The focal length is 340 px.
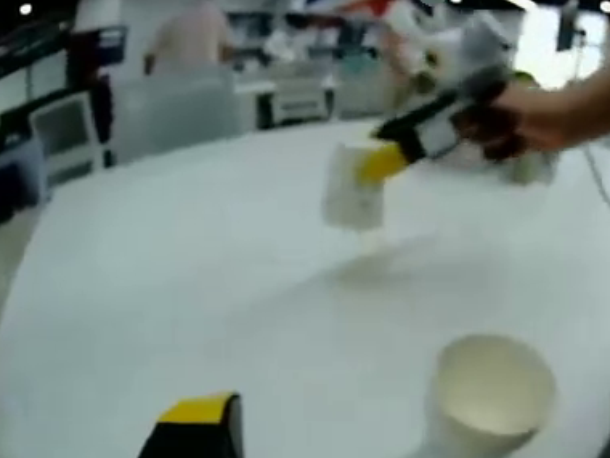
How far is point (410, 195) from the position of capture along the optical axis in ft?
2.083

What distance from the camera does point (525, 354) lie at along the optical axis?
157mm

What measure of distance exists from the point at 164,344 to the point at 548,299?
17.87 inches

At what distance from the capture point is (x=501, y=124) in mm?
265

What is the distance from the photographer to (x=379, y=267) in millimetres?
429

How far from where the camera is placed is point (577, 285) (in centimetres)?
34.9

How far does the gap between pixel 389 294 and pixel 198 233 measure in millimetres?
326

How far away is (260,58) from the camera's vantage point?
468.1 centimetres

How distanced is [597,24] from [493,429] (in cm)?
643.2

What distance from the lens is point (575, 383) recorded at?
22.3 cm

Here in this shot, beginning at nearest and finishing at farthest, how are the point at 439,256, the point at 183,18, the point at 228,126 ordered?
the point at 439,256, the point at 228,126, the point at 183,18

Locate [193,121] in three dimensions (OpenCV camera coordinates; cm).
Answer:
(-40.2, -35.6, 109.1)

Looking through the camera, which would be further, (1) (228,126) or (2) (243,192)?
(1) (228,126)

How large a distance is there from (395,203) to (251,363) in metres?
0.405

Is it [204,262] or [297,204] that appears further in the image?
[297,204]

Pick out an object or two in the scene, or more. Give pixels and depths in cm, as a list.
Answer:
- carried cup (350,187): 32.7 cm
- counter (193,273): 44.6 cm

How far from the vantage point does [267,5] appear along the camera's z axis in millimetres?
4438

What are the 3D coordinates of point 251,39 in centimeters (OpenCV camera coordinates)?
(-100.8, -275.5, 453.7)
